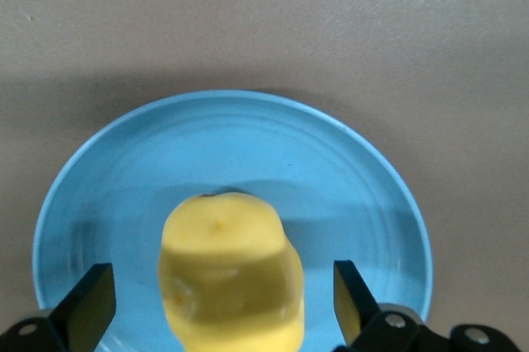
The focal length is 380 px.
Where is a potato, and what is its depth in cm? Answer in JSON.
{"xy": [230, 275], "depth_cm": 14.0}
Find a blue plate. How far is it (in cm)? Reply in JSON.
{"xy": [121, 166], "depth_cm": 18.1}
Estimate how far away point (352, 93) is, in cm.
18.1
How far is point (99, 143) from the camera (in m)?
0.175
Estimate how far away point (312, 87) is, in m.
0.181
